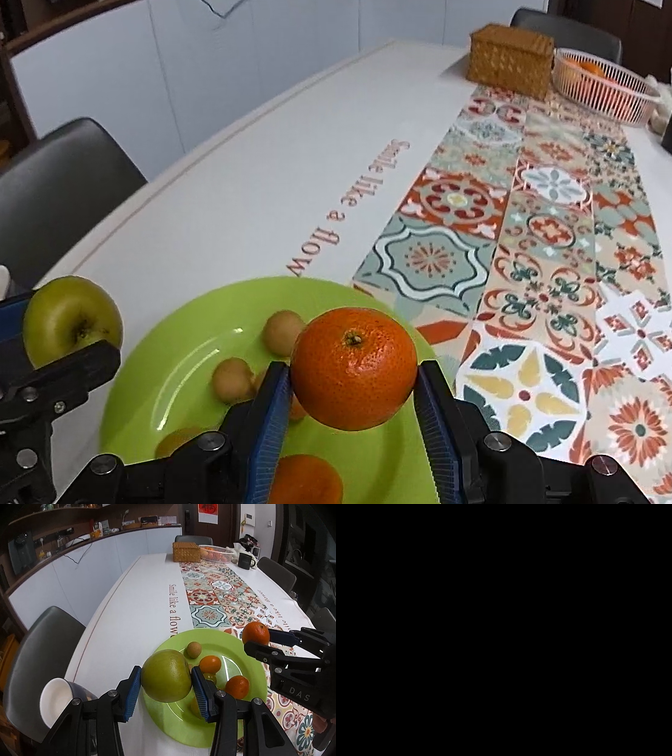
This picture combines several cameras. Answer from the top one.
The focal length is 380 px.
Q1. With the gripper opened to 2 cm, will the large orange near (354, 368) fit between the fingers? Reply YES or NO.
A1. NO

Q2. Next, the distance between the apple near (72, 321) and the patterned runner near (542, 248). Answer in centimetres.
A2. 35.0

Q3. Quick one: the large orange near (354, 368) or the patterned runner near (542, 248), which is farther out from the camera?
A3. patterned runner

